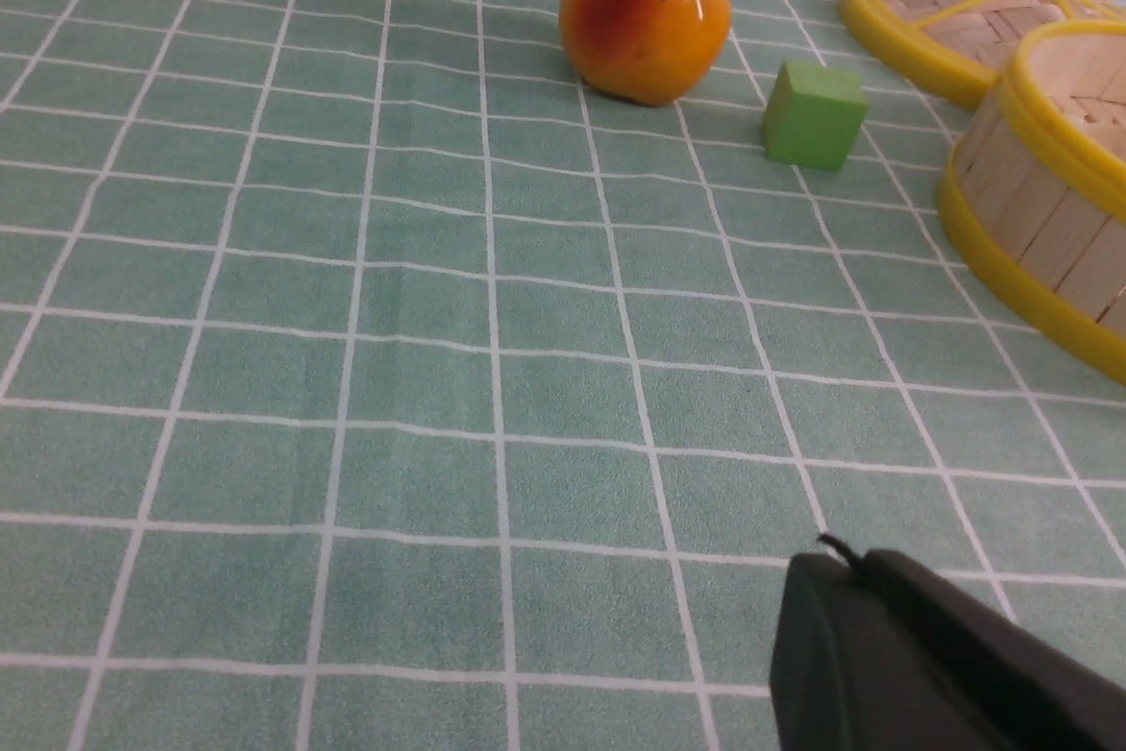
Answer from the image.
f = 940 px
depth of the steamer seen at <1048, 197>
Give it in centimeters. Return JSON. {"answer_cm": 36.7}
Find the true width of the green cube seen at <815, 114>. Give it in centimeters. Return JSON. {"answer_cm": 4.4}
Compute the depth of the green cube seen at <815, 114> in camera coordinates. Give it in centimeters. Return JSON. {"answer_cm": 43.7}
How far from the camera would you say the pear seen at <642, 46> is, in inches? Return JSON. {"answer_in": 16.9}
